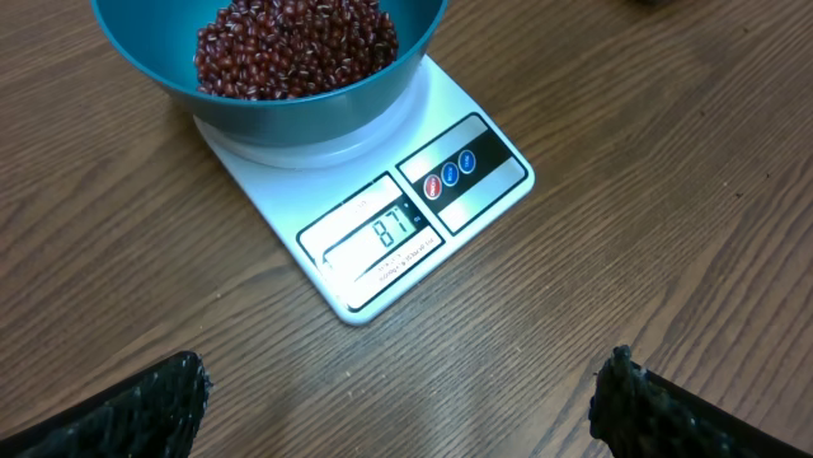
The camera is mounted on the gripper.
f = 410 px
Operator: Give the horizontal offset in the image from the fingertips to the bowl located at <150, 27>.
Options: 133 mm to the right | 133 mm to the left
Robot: 133 mm to the left
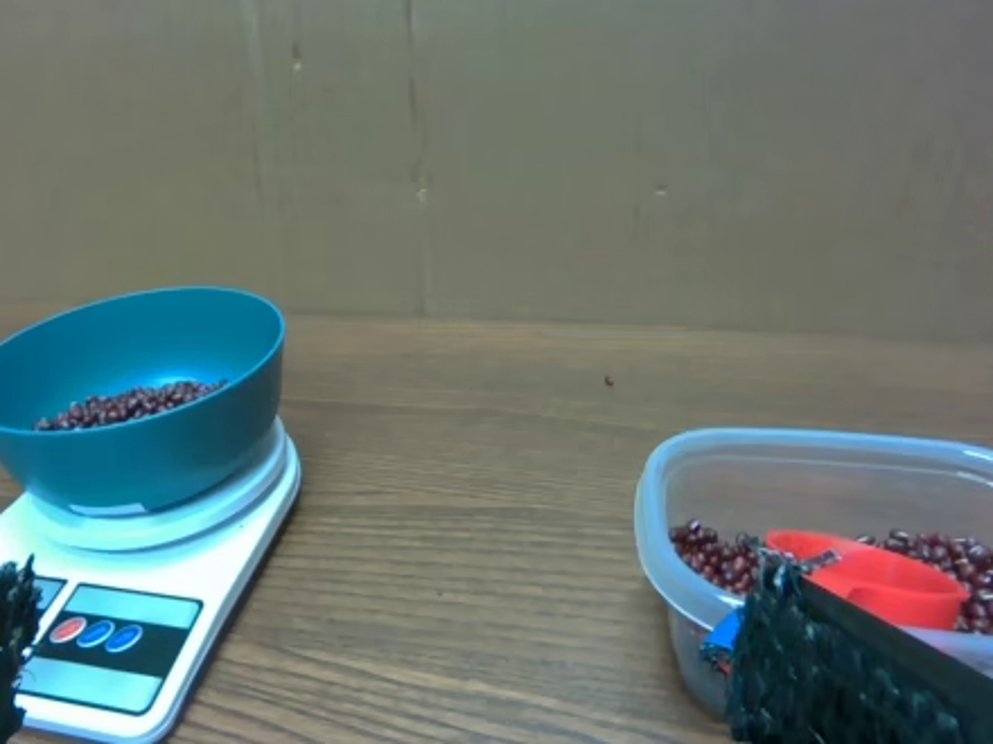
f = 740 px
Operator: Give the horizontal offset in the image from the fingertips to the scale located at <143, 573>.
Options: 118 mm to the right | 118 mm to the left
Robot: 118 mm to the left
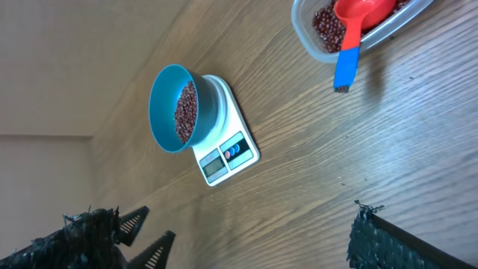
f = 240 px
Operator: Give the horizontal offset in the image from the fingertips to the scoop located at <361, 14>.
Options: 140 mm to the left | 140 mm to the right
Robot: 140 mm to the right
